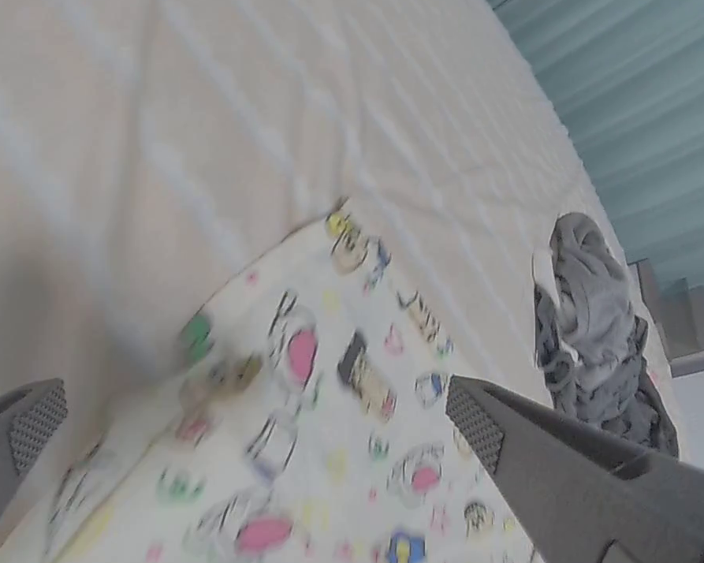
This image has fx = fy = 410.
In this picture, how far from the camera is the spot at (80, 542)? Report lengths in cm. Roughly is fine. Approx. 12 centimetres.
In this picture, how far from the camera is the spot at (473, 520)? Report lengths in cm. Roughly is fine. Approx. 34 centimetres.
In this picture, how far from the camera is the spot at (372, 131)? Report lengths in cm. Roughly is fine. Approx. 35 centimetres.
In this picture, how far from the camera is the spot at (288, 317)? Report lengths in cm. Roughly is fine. Approx. 23 centimetres.
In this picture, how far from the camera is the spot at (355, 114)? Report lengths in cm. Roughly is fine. Approx. 33 centimetres.
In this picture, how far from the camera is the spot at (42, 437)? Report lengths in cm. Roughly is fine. Approx. 8 centimetres.
